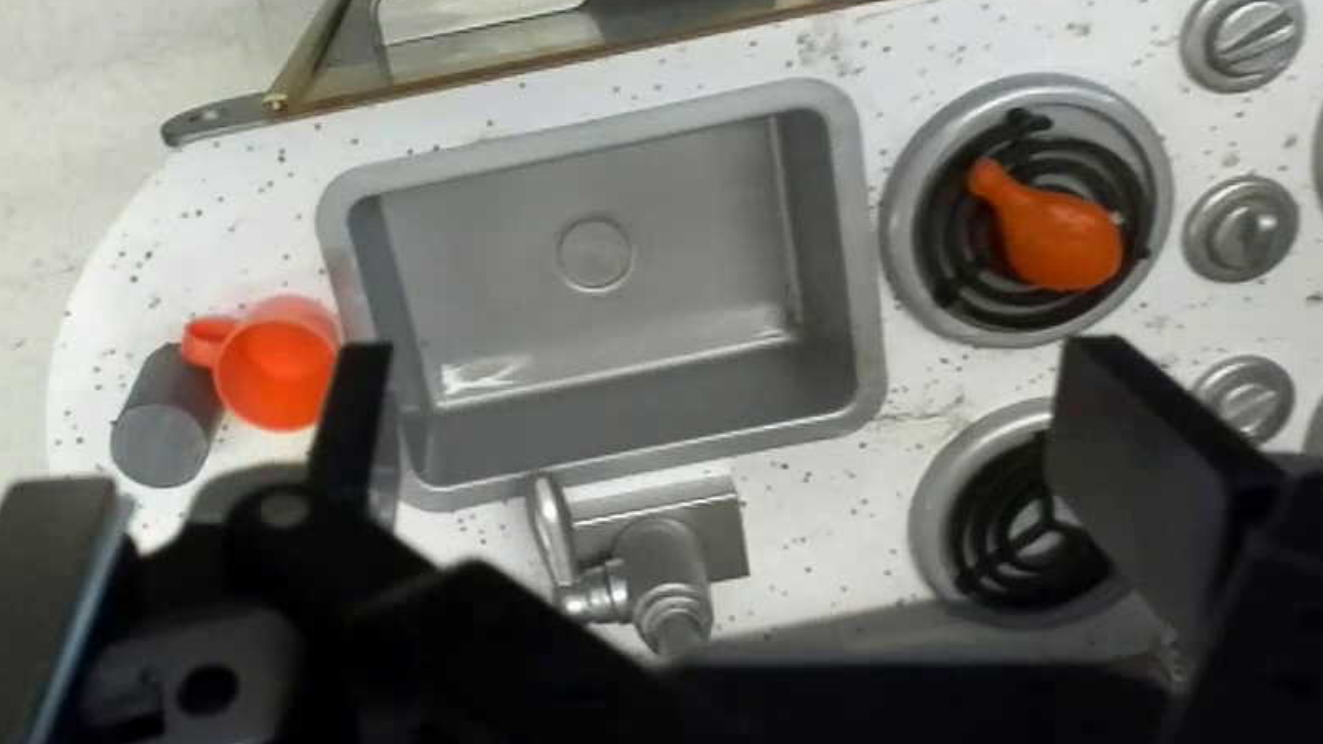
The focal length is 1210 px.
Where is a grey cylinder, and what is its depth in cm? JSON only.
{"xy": [169, 420], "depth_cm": 51.7}
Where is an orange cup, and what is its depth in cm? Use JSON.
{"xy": [265, 349], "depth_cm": 53.7}
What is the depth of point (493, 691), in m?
0.084
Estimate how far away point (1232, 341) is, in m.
0.581
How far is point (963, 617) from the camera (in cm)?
64.0
